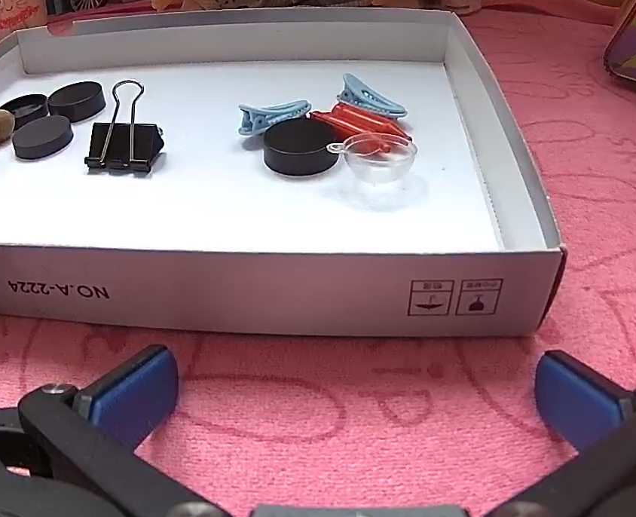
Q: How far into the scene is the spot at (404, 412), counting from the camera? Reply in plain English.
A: About 15.3 cm from the camera.
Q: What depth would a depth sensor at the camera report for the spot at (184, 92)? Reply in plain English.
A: It's roughly 30.8 cm from the lens.
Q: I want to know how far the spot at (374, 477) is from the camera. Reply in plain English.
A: Roughly 13.9 cm.
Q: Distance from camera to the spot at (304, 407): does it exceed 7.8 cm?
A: yes
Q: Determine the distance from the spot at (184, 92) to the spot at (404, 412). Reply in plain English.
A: It's about 23.1 cm.
